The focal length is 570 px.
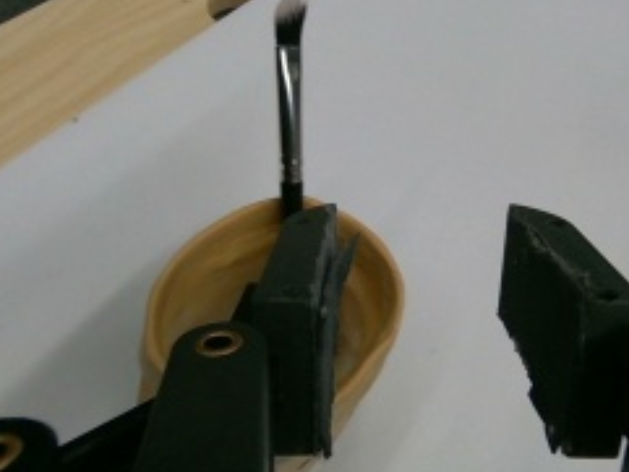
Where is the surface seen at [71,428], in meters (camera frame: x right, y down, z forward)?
(-0.086, 0.069, 0.215)

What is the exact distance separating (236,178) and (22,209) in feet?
0.305

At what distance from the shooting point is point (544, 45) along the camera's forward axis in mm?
375

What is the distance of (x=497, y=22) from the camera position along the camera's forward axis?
38.1 centimetres

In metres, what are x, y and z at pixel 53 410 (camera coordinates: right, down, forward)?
(-0.094, 0.063, 0.218)

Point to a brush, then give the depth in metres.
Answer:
(285,100), 0.167 metres

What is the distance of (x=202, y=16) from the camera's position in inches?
14.71

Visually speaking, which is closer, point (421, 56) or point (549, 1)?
point (421, 56)

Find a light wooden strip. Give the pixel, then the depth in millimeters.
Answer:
(16, 87), 322 millimeters

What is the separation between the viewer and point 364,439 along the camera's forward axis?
0.739 feet

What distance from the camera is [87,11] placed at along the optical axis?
0.361 m

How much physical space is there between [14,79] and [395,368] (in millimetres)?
258

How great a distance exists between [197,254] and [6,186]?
0.447 ft

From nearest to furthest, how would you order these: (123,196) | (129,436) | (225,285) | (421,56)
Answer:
(129,436) < (225,285) < (123,196) < (421,56)

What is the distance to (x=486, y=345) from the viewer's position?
0.253 meters

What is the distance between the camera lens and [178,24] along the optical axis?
366mm

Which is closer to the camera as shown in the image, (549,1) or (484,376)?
(484,376)

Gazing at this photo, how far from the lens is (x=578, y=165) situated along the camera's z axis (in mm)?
320

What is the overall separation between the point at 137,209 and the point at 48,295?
52mm
